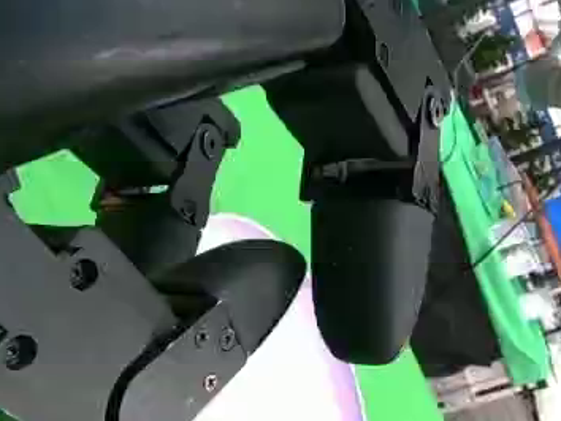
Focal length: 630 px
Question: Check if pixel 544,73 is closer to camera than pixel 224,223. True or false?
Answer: false

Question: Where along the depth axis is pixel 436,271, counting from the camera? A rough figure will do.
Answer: 107cm

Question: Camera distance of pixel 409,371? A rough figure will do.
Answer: 63cm

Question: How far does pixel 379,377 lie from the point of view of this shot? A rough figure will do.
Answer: 54cm

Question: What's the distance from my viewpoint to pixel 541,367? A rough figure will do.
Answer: 107cm

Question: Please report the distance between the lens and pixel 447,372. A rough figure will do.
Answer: 111cm

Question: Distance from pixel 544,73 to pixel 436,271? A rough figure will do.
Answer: 77cm

